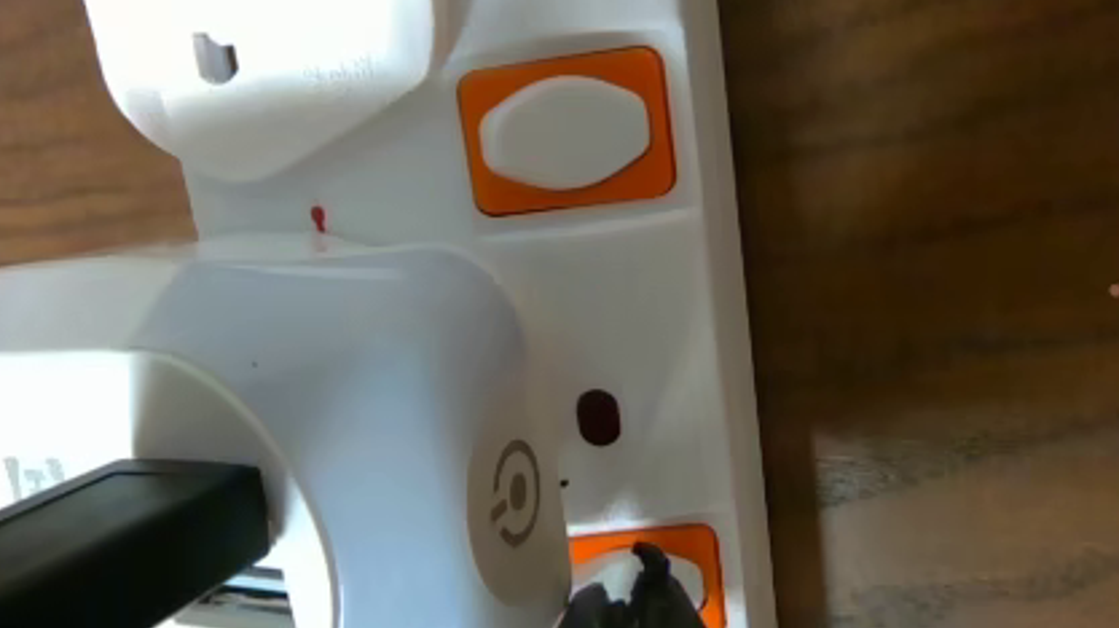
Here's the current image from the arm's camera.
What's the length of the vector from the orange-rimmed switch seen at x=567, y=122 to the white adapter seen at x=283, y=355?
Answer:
Somewhere around 38 mm.
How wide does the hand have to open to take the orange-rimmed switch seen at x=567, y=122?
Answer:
Looks like 15 mm.
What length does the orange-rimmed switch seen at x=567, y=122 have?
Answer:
Maybe 22 mm.
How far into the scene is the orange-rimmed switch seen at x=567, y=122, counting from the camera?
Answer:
Estimated at 91 mm.
